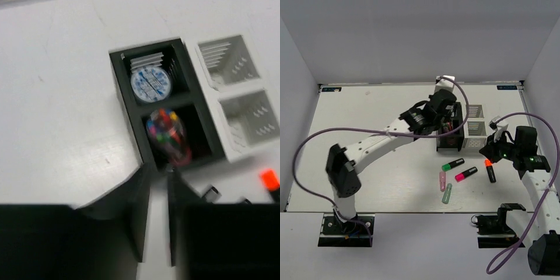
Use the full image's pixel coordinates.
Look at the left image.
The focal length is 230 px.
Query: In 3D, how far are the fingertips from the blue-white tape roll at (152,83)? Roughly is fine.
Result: ~23 centimeters.
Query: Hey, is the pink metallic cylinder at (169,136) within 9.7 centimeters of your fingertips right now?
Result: No.
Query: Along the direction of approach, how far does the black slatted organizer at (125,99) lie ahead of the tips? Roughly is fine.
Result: ~15 centimeters.
